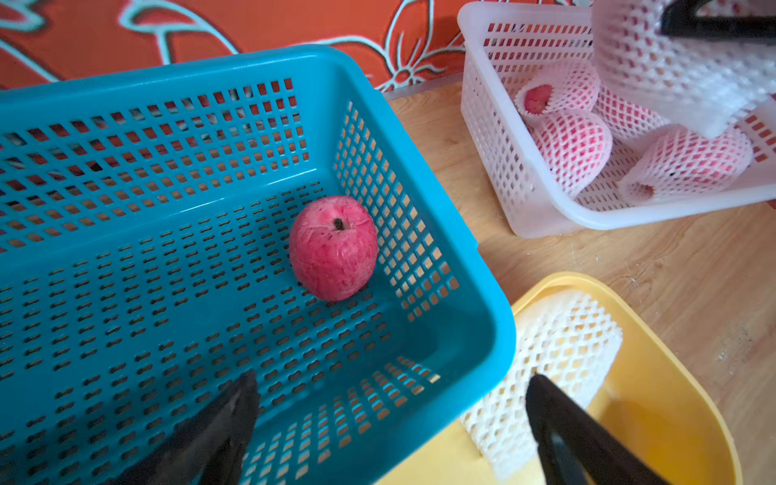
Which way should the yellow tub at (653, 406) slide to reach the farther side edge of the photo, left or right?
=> left
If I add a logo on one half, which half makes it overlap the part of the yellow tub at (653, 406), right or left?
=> right
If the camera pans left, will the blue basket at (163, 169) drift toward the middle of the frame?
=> yes
